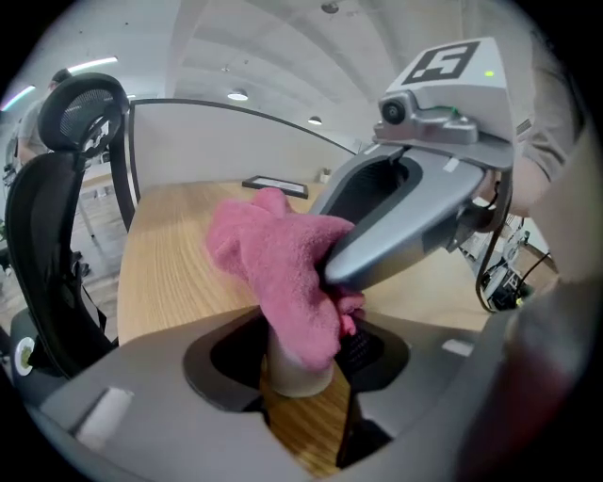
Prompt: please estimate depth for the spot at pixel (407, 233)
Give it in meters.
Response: 0.061

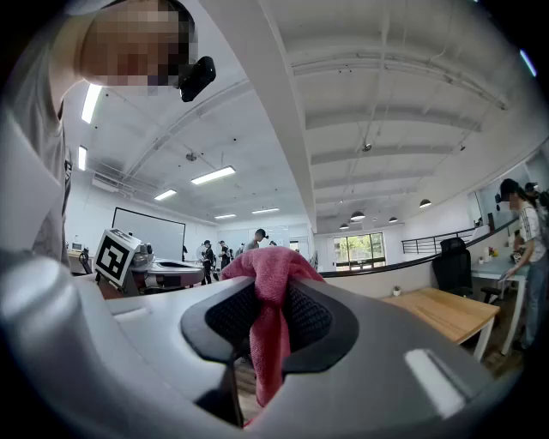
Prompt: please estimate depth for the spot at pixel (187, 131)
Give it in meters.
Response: 2.241

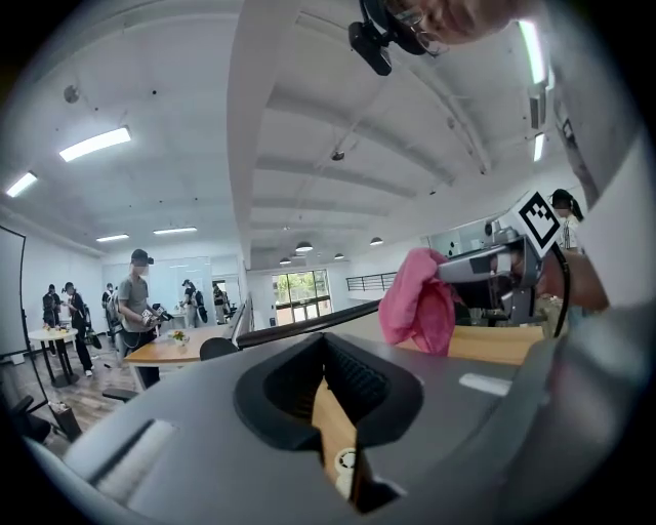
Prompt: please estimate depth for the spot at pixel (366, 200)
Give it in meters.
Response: 5.039

